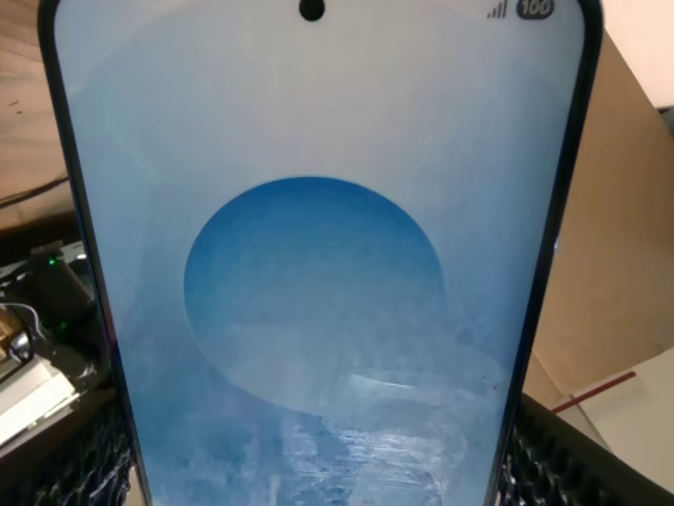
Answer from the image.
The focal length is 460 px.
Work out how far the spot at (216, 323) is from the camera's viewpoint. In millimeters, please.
80mm
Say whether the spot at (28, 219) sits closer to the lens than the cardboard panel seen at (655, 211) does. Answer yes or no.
yes
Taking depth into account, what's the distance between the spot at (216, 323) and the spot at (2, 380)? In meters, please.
0.488m
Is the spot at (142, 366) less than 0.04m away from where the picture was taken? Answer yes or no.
no
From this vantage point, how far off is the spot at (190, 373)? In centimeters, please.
8.4cm
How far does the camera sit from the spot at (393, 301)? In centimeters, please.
7.8cm
